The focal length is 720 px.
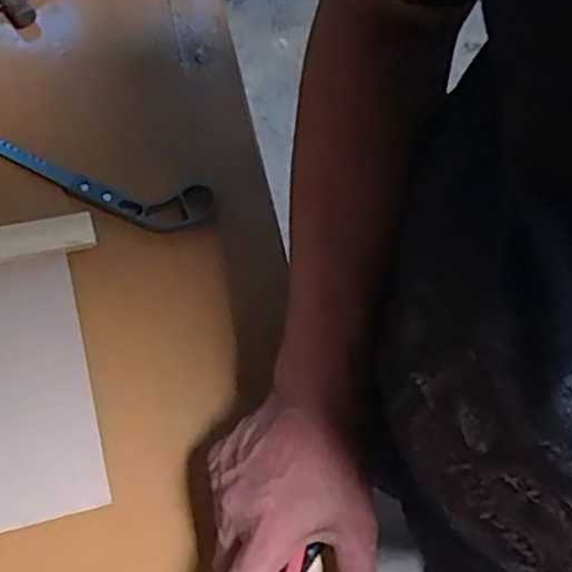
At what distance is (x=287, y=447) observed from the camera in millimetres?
427

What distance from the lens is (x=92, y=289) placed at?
0.524m

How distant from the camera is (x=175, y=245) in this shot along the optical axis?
0.543 m

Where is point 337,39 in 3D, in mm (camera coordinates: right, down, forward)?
(29, -142, 409)

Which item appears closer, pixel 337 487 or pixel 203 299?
pixel 337 487

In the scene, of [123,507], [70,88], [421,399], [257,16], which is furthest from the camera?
[257,16]

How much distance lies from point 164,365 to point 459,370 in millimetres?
259

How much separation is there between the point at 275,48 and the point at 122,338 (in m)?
1.227

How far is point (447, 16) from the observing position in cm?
40.0

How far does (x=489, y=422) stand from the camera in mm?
299

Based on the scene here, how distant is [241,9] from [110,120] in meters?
1.033

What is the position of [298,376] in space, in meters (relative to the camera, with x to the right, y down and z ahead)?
(0.006, 0.053, 0.436)

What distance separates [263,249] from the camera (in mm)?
549

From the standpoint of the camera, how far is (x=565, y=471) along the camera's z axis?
0.269m

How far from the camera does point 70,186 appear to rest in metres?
0.546

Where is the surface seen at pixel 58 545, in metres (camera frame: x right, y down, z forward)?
(-0.146, 0.165, 0.460)

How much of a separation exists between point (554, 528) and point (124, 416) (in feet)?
0.957

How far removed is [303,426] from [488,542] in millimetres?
118

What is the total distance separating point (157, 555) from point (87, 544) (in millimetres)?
46

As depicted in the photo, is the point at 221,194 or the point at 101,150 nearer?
the point at 221,194

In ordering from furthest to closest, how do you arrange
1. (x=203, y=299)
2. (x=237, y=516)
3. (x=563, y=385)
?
(x=203, y=299) → (x=237, y=516) → (x=563, y=385)

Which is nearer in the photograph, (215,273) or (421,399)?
(421,399)

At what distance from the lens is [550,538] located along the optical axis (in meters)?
0.303
